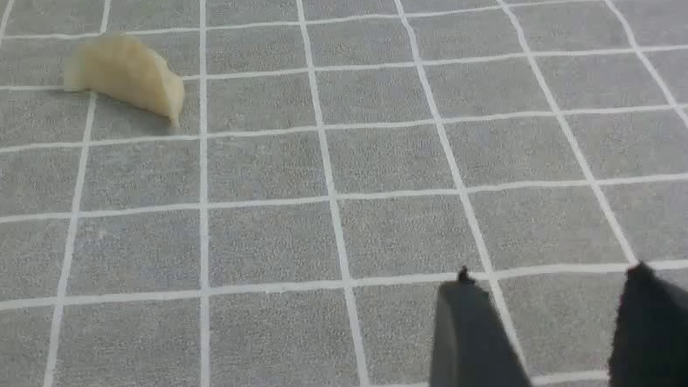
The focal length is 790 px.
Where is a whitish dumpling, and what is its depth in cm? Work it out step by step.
Position in the image: (114, 67)
Endpoints: (73, 54), (183, 91)
Size in the image = √((183 - 73)² + (91 - 54)²) = 116 px
Actual size ≈ 5.1 cm
Distance from the camera = focal length · actual size / size in the image = 790 · 5.1 / 116 = 34.7 cm
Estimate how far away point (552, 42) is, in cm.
35.7
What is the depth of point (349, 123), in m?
0.324
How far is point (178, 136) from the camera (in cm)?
32.3
